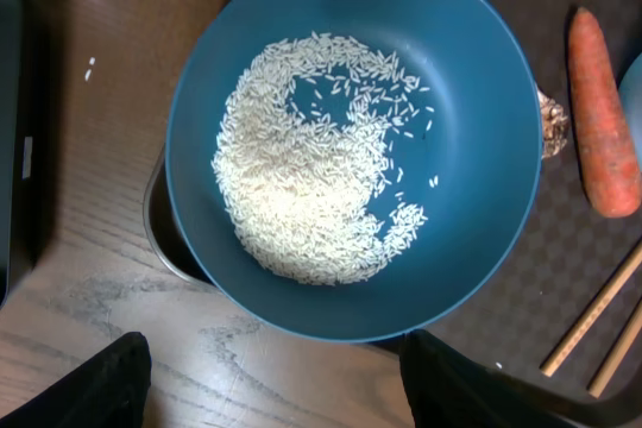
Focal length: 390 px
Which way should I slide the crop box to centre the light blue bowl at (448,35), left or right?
right
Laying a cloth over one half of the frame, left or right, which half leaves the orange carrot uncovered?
left
